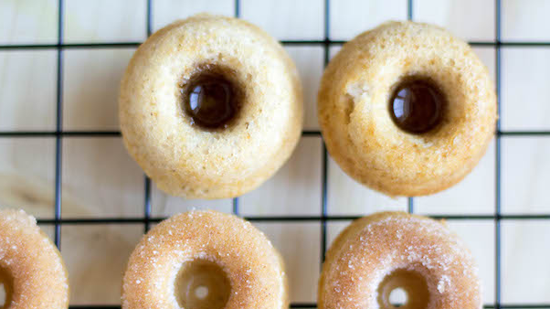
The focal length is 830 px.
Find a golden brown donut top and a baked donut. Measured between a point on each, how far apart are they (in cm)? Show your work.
Golden brown donut top: at (375, 124), depth ~ 22.2 cm
Baked donut: at (211, 107), depth ~ 23.5 cm
Offset across the image ~ 4.4 cm
Depth offset = 23.5 - 22.2 = 1.3 cm
Distance = sqrt(offset across the image**2 + depth offset**2) = sqrt(4.4**2 + 1.3**2) = 4.6 cm
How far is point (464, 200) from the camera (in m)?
0.25
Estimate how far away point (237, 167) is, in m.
0.23
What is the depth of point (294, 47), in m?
0.25
